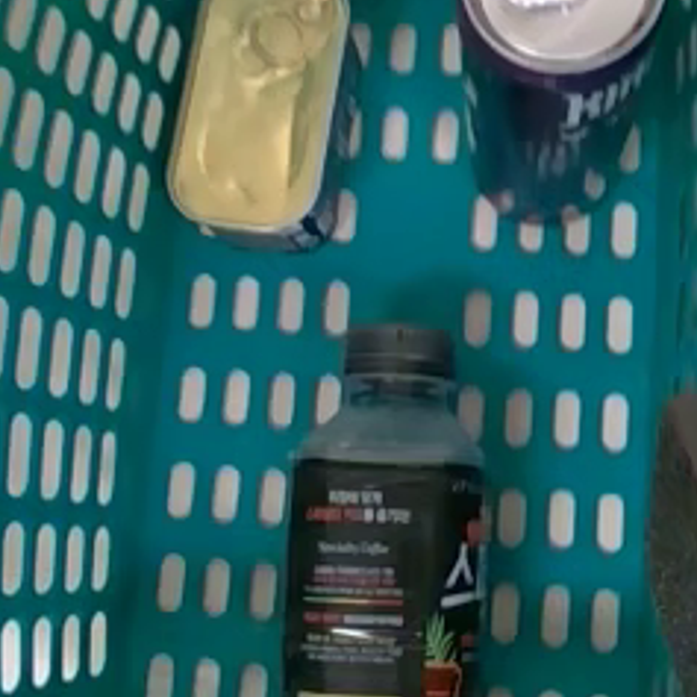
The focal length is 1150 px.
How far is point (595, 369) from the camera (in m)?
0.440
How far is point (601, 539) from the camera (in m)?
0.427
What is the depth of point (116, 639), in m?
0.429
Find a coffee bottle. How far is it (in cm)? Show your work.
Location: (386, 610)
Opposite edges: (289, 578), (475, 583)
Span in the image = sqrt((475 - 289)**2 + (583 - 578)**2) = 186 px
Physical span ~ 6.0 cm
Distance = focal length * physical span / span in the image = 1150 * 6.0 / 186 = 37.1 cm
